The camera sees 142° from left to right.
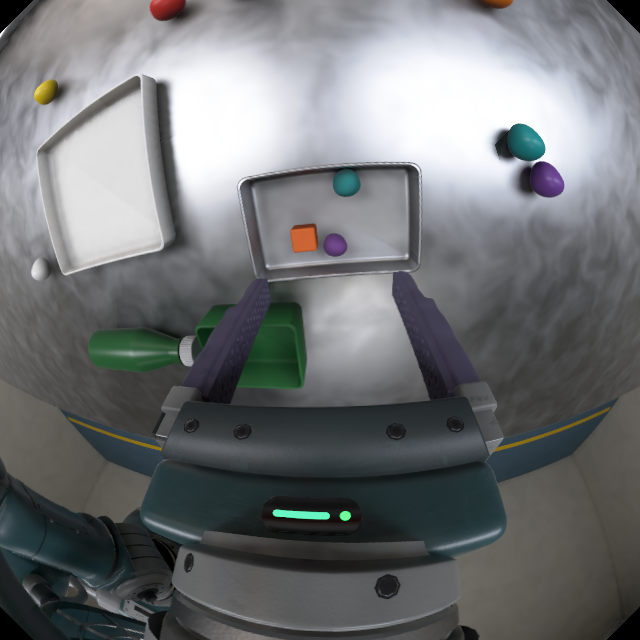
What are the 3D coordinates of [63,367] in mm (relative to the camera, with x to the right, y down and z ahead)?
(-565, 105, 362)

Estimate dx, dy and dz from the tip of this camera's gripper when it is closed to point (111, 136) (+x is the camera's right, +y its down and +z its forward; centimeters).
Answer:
(-22.1, -16.6, -1.2)

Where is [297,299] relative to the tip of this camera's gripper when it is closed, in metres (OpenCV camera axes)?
(-0.029, 0.002, 0.087)

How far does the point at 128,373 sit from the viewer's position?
1.108 ft

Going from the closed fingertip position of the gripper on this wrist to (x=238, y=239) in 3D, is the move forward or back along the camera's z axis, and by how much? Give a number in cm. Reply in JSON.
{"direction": "forward", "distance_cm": 5.6}

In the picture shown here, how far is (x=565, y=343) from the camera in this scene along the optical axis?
266 mm

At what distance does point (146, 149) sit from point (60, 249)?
0.206 m

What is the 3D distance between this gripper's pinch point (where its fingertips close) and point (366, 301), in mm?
93

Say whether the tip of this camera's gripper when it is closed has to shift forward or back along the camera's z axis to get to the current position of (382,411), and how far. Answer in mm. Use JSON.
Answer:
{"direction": "back", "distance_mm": 107}

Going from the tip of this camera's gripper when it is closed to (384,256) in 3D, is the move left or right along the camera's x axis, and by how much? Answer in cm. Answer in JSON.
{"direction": "right", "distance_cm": 5.1}

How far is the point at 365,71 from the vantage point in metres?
0.138

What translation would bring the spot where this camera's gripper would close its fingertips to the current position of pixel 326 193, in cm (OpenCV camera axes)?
(-0.1, -8.2, 3.0)

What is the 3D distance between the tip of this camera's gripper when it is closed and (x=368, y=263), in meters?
0.072

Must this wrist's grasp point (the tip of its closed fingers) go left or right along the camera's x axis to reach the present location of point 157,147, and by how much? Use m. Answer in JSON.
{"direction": "left", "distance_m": 0.154}

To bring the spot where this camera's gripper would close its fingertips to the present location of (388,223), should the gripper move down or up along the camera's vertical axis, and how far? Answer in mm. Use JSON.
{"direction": "up", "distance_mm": 61}

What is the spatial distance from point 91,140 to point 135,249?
148mm

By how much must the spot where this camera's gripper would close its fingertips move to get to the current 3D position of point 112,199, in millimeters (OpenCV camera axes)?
(-229, -107, 26)

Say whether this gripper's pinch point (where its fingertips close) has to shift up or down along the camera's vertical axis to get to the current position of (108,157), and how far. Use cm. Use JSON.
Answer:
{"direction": "up", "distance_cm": 14.7}

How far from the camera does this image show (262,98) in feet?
0.506

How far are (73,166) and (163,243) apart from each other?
187 mm
